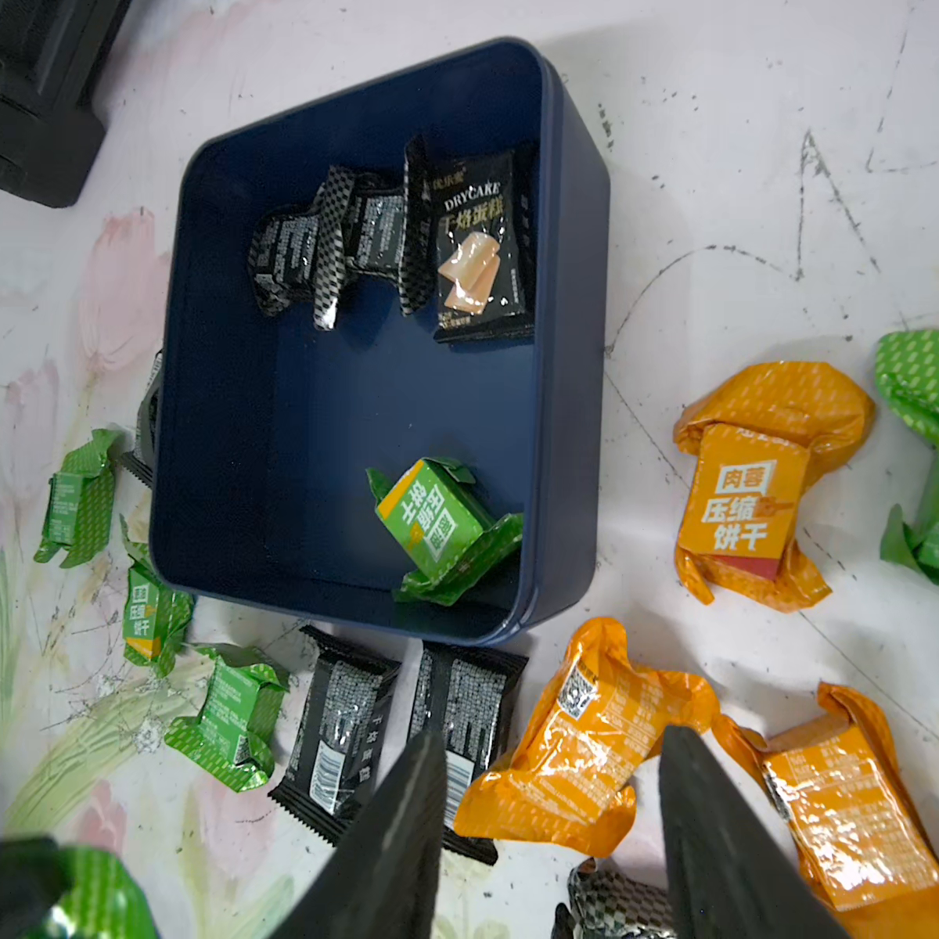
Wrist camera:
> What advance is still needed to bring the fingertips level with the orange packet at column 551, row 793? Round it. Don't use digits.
two inches
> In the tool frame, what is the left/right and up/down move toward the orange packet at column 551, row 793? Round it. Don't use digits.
zero inches to the right, three inches down
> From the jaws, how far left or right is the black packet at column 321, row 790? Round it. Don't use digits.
four inches to the left
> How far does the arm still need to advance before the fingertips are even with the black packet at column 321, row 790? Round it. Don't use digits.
three inches
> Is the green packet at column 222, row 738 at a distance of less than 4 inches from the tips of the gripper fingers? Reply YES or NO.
NO
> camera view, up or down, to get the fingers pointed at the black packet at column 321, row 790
down
